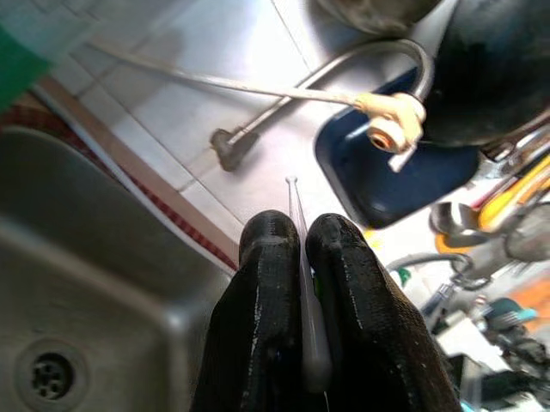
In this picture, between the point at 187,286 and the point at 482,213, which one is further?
the point at 482,213

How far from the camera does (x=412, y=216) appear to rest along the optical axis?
0.717m

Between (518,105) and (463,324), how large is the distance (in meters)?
0.539

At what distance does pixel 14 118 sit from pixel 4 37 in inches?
4.57

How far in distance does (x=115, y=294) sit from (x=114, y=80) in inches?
11.73

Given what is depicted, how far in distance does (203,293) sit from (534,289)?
3.166 feet

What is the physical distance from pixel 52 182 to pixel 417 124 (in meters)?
0.400

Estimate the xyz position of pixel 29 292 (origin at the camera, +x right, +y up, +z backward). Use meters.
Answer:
(-0.288, -0.102, -0.398)

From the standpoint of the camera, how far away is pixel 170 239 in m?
0.482

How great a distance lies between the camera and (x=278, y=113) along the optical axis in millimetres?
516

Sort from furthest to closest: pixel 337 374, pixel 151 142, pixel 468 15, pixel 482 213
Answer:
1. pixel 482 213
2. pixel 151 142
3. pixel 468 15
4. pixel 337 374

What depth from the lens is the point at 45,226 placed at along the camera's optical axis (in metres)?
0.412

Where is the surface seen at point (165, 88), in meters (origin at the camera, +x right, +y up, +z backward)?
(-0.146, 0.153, -0.450)

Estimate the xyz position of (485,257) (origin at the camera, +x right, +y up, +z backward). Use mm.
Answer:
(495, -125, -811)

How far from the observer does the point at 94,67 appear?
411 mm

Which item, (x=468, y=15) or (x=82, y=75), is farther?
(x=82, y=75)

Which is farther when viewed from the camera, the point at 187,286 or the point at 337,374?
the point at 187,286

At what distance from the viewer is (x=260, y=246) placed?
77mm

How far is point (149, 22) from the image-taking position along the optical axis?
0.402 metres

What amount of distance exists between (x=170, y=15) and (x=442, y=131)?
1.198 ft

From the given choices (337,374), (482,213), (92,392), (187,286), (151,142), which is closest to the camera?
(337,374)

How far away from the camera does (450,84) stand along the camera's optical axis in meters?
0.388

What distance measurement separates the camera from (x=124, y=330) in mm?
490
